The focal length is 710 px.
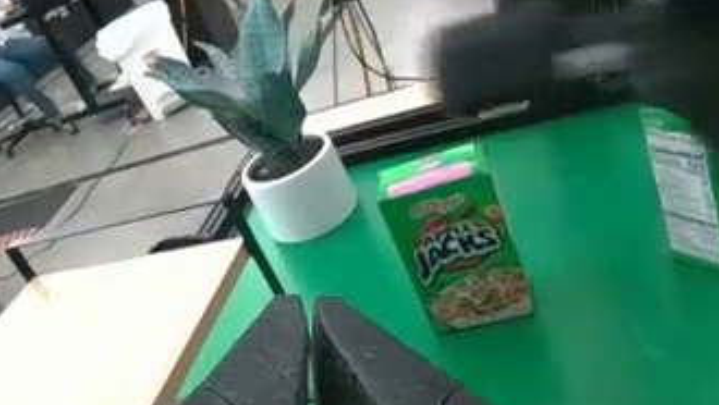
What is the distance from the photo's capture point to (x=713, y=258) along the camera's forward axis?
487 mm

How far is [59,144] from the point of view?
15.632 ft

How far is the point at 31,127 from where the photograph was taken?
5203mm

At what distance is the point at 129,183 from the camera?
140.47 inches

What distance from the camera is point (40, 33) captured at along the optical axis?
14.530ft

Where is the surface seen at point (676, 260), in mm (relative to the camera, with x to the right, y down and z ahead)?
(209, 39, 514)

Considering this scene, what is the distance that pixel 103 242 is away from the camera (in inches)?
122.43

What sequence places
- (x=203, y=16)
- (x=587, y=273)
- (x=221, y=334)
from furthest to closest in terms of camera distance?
1. (x=203, y=16)
2. (x=221, y=334)
3. (x=587, y=273)

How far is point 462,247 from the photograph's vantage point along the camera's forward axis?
0.488 meters

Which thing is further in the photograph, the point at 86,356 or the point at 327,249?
the point at 327,249

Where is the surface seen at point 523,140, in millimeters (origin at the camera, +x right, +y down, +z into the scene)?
(155, -60, 719)

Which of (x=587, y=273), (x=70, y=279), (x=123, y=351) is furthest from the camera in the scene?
(x=587, y=273)

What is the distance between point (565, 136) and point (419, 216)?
276mm

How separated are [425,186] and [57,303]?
0.261 meters

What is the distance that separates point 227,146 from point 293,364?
3503 mm

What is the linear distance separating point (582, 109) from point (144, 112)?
4173 millimetres

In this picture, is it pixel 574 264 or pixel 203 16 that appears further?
pixel 203 16

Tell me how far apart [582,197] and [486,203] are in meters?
0.170

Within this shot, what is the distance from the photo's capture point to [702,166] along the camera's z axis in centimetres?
44.8

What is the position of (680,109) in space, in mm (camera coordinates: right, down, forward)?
(88, -26, 214)

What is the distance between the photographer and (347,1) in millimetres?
1285

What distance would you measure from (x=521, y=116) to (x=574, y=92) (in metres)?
0.052

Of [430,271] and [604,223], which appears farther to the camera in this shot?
[604,223]
